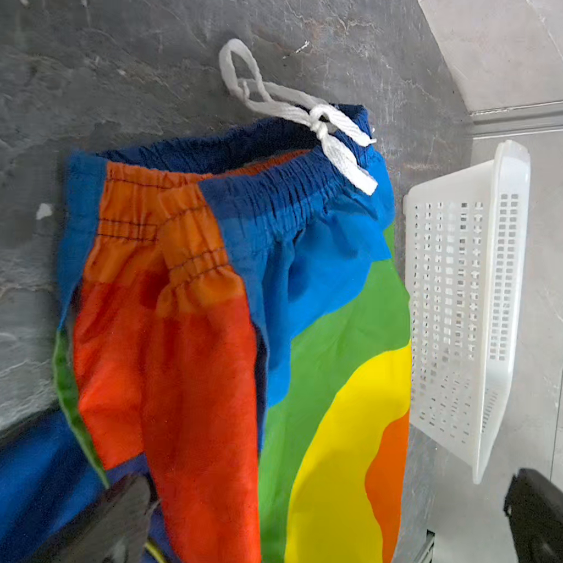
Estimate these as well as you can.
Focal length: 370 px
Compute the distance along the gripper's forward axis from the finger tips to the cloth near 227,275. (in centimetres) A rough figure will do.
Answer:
4
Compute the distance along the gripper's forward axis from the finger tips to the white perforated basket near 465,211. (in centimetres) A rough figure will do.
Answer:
31
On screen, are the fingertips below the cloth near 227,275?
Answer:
yes
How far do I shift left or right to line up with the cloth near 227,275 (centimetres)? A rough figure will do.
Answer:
3 to the left
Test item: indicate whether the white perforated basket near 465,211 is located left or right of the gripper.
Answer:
right
